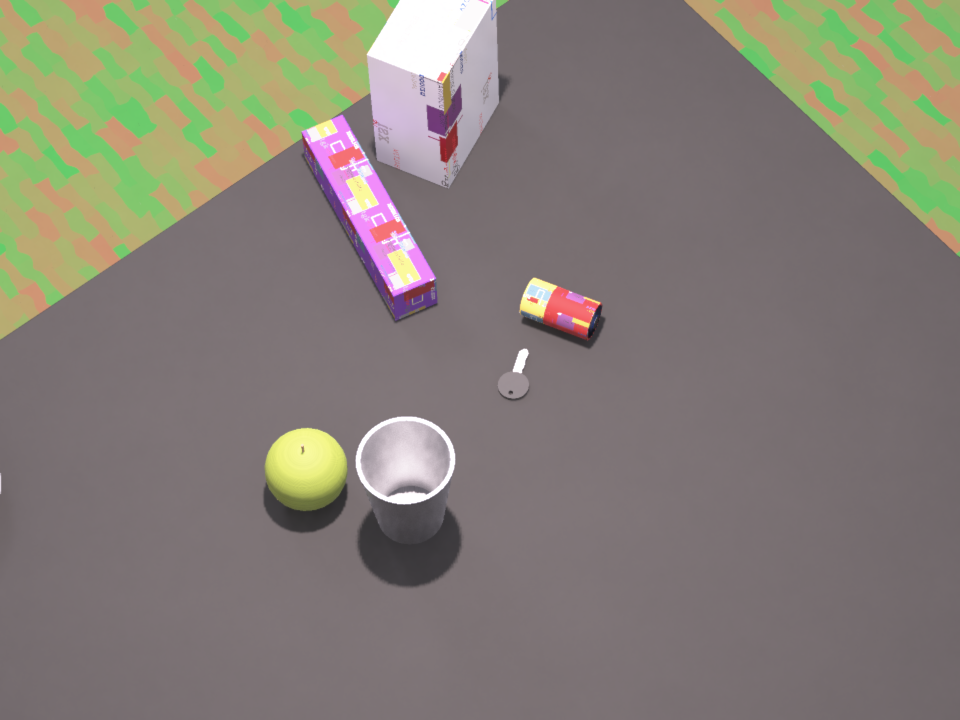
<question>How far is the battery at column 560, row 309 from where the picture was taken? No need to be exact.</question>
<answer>2.4 meters</answer>
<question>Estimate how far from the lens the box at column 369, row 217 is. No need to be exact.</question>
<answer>2.4 meters</answer>
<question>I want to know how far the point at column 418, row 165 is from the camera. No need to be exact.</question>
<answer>2.5 meters</answer>
